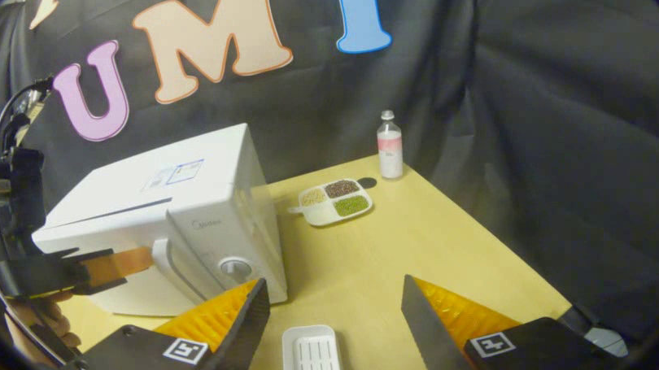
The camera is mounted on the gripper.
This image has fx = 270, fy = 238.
Input: With the microwave seen at x=192, y=202 as zero, what's the depth of the sectioned dish seen at x=334, y=202? (in centimeters) Number only.
Output: 34.2
Input: Depth reading at the white tray seen at x=314, y=366? (in centimeters) Number only.
Output: 26.7
Input: From where this photo was taken, how far away is the table seen at x=428, y=242? (in centimeters) Number only.
Output: 44.8
Input: What's the length of the vector from the sectioned dish seen at x=334, y=202 to the spot at x=419, y=67? (in centimeters) Number only.
Output: 50.9
